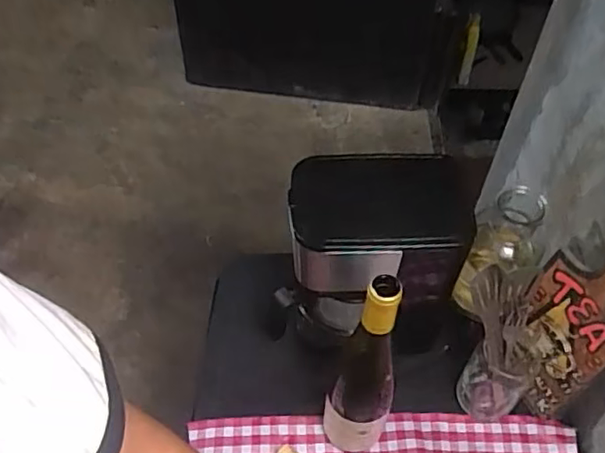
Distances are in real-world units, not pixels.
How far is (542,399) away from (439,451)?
0.151m

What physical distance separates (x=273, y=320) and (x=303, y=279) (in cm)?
14.2

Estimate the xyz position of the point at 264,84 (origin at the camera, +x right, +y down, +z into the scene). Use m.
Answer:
(-0.135, -0.508, 2.233)

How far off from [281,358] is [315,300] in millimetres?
88

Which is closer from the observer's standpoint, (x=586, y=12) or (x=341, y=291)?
(x=341, y=291)

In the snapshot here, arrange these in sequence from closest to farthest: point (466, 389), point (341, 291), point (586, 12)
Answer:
point (341, 291) → point (466, 389) → point (586, 12)

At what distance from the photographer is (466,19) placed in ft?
7.743

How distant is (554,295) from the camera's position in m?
0.737

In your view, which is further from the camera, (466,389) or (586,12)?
(586,12)

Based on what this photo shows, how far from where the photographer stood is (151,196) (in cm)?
191.3

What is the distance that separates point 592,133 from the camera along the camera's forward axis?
78.8cm

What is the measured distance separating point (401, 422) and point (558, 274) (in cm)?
27.1

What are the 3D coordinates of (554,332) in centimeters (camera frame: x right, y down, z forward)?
(31.3, 13.2, 74.1)

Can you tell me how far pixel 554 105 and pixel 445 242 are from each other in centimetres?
40.9

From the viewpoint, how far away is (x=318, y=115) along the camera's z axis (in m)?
2.302

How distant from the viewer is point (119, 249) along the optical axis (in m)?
1.783

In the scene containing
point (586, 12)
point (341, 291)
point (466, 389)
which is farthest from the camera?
point (586, 12)

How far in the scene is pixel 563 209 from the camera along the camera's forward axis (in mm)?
856

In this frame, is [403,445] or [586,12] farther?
[586,12]

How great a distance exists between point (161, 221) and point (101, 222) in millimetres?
187

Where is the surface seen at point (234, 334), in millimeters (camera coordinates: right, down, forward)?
(-92, 148, 834)

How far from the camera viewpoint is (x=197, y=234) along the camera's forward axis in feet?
5.920

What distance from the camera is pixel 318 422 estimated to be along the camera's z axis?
761mm
